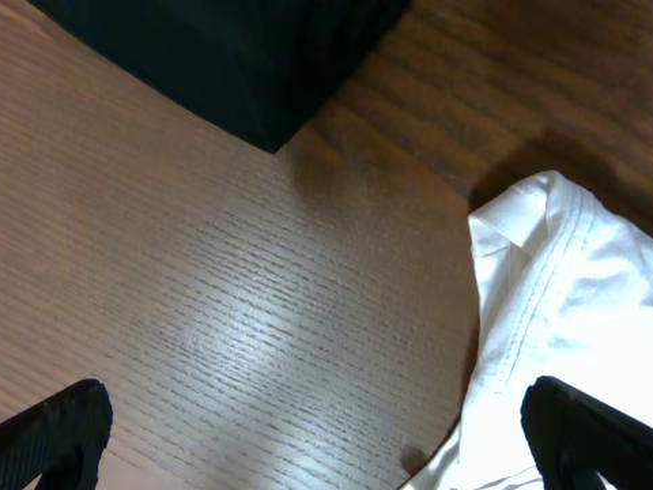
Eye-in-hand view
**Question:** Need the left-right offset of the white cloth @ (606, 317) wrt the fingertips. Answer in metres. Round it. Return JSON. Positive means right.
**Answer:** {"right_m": 0.11}

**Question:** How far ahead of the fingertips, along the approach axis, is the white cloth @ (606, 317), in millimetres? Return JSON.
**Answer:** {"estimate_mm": 68}

